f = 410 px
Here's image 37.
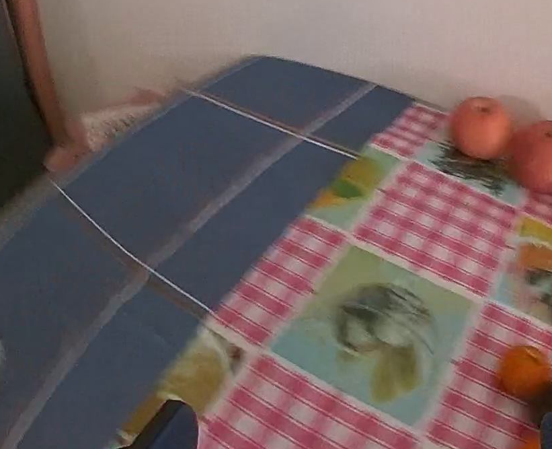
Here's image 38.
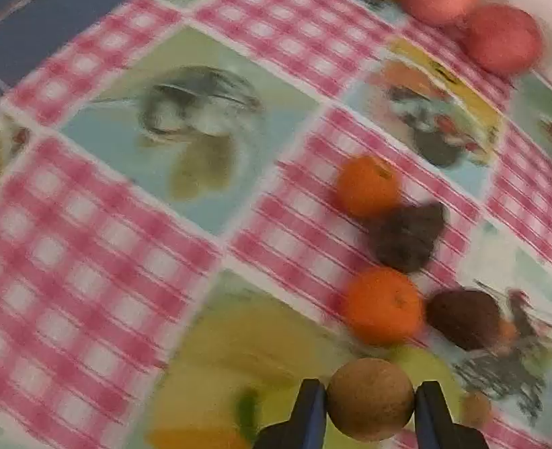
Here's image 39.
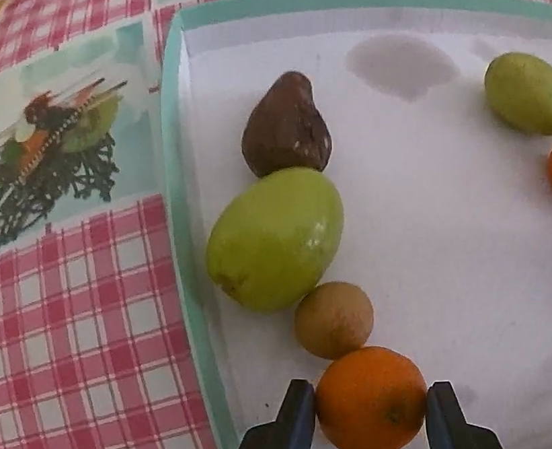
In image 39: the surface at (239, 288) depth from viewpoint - 12 cm.
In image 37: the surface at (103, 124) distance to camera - 75 cm.
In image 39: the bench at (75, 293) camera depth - 16 cm.
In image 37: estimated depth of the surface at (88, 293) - 33 cm.
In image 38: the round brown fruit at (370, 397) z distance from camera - 10 cm.
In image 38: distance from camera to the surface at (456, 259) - 24 cm.
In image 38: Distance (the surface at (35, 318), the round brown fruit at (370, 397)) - 15 cm.
